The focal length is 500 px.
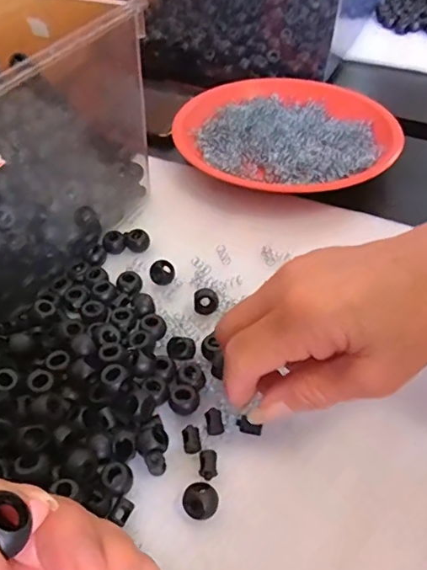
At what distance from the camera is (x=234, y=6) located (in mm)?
592

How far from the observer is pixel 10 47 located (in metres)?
0.526

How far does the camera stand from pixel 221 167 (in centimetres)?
41.9

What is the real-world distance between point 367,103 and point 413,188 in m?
0.100

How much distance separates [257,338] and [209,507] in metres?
0.091

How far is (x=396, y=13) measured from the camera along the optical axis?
659mm

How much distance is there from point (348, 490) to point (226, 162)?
0.272 m

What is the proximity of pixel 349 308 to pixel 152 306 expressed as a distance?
15.7cm

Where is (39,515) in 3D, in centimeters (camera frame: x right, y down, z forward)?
(-4.9, 6.4, 13.6)

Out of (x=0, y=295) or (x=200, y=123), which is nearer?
(x=0, y=295)

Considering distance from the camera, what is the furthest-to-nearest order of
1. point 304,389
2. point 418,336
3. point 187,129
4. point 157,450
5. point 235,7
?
point 235,7 > point 187,129 > point 157,450 > point 304,389 > point 418,336

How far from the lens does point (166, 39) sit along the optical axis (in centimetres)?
58.9

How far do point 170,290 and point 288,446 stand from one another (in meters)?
0.132

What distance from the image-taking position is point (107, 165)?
37.3cm

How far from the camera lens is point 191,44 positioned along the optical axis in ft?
1.876

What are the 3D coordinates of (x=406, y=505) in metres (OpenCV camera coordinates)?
(0.101, 0.115, 0.257)

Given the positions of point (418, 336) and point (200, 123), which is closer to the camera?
point (418, 336)

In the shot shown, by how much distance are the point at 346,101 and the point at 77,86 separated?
0.263 meters

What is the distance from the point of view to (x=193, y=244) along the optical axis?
38.2 centimetres

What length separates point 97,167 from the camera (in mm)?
368

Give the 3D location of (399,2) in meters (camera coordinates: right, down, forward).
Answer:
(0.243, -0.370, 0.681)

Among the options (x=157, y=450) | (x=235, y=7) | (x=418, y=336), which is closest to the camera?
(x=418, y=336)
